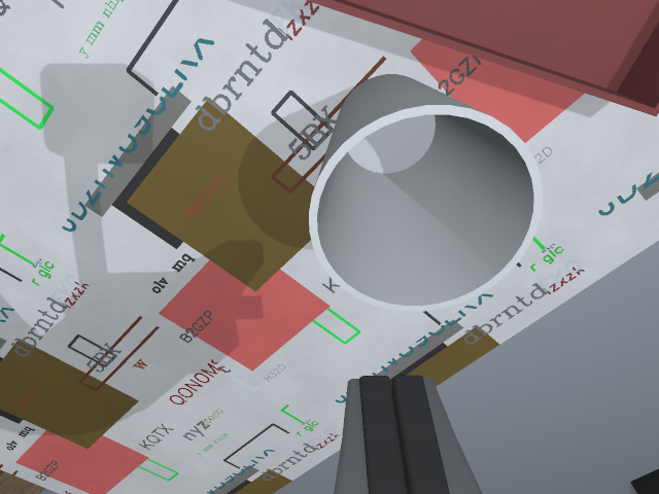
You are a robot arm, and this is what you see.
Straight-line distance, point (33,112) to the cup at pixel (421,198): two hundred eighteen millimetres.
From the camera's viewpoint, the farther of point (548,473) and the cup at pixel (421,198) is point (548,473).
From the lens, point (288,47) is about two hundred thirty-seven millimetres away.
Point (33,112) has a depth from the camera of two hundred fifty-three millimetres.
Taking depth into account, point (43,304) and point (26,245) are forty-nine millimetres apart.
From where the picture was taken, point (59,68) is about two hundred forty-one millimetres away.
